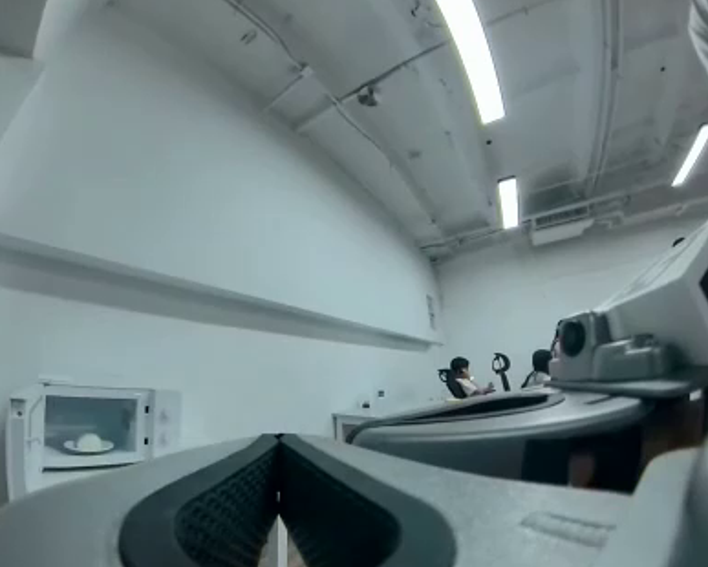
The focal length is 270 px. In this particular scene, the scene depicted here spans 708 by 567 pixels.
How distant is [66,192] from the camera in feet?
2.138

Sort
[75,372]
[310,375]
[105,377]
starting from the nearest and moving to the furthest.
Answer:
[75,372], [105,377], [310,375]

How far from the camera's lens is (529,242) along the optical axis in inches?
186.04

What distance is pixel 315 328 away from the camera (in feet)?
6.794

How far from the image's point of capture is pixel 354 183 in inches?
118.32

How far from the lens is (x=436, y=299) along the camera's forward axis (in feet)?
16.378

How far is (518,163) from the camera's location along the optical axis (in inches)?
135.60

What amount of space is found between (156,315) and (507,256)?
5293 mm

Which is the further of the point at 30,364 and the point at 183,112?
the point at 183,112

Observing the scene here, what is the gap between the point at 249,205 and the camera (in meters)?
1.532

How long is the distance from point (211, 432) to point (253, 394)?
337 mm

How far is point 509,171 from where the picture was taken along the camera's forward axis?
357.5 cm

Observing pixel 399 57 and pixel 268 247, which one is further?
pixel 399 57

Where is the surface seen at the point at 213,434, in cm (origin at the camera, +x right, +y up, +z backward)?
(-66.7, -75.9, -112.8)

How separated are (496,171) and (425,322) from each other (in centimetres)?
231.2

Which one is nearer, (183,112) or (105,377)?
(105,377)

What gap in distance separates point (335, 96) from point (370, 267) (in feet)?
5.234

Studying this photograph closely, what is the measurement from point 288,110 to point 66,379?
2.363 meters

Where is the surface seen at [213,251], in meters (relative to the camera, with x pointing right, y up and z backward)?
(-0.677, 0.166, -1.223)

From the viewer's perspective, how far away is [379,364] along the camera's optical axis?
9.453 ft

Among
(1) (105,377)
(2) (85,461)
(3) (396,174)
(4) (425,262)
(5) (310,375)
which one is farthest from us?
(4) (425,262)

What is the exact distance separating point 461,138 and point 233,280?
9.295 ft

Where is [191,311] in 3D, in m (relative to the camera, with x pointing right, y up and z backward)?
(-0.795, -0.137, -1.196)
